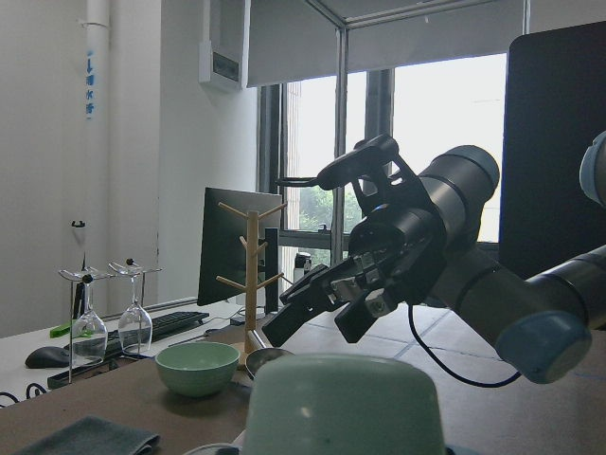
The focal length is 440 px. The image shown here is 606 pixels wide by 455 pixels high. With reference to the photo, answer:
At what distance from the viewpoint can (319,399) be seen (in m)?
0.11

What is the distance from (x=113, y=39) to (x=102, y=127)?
20.13 inches

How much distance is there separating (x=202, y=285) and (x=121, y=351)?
256 mm

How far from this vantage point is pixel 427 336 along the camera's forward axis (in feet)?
3.47

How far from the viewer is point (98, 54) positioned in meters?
2.42

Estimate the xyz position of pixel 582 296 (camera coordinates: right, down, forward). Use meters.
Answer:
(0.295, 0.070, 0.464)

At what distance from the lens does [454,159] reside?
1.683 ft

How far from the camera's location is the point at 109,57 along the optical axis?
249.0 centimetres

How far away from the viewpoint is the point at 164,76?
7.897 feet

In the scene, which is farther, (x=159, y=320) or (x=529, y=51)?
(x=529, y=51)

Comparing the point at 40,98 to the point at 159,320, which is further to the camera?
the point at 40,98

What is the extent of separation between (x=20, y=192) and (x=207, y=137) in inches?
42.45

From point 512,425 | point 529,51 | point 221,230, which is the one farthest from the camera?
point 529,51

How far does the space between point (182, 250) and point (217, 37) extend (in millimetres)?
1337

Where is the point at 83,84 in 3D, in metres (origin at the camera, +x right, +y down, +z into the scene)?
(-1.335, -0.883, 2.672)

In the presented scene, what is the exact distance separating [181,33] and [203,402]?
2.36m

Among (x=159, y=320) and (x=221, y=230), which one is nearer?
(x=221, y=230)

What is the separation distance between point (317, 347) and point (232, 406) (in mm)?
325

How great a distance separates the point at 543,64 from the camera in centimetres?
215.5

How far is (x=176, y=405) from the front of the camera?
2.159 ft

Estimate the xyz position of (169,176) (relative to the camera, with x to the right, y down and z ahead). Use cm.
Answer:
(-75.1, -30.0, 247.8)

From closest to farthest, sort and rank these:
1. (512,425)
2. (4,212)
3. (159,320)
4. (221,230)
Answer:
1. (512,425)
2. (221,230)
3. (159,320)
4. (4,212)

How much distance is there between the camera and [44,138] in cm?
249.9
